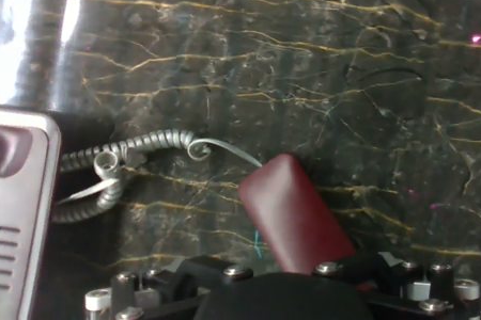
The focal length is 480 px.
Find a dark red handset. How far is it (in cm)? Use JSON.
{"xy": [293, 219], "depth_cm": 31.5}
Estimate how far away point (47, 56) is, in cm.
35.0
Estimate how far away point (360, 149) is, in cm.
34.2
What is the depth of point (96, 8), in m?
0.348
